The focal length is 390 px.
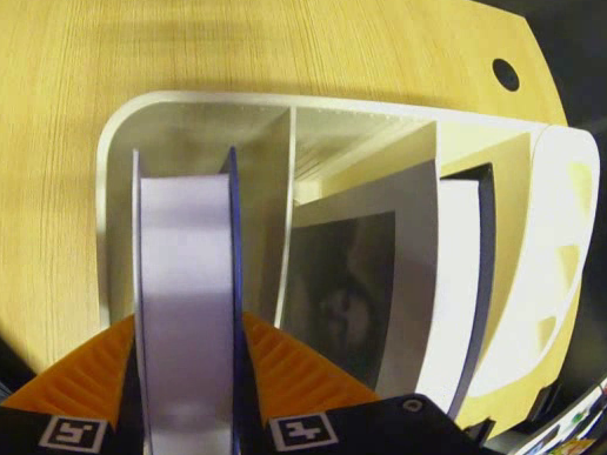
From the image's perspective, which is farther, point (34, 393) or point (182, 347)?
point (182, 347)

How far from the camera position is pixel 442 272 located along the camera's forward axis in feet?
0.431

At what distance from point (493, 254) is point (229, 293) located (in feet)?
0.325

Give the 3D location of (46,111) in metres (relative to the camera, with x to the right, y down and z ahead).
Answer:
(-0.232, -0.120, 0.272)

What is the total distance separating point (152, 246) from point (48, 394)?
0.217ft

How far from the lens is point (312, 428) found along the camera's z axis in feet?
0.256

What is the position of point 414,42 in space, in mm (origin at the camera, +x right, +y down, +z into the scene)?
(152, -236, 395)

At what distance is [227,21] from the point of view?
12.88 inches

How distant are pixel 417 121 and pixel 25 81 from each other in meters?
0.347

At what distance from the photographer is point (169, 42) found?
30.9 centimetres

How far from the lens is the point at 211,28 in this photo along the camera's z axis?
1.056 feet

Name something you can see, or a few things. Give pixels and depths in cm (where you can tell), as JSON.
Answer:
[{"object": "shelf", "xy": [554, 232]}, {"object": "book", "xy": [188, 290], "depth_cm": 12.3}]

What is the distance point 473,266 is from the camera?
0.442ft

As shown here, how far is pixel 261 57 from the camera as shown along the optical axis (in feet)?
1.104

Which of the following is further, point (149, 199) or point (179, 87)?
point (179, 87)

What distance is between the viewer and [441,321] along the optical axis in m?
0.131

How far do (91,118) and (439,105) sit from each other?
37.4 centimetres

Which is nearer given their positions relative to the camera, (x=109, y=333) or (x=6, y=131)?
(x=109, y=333)
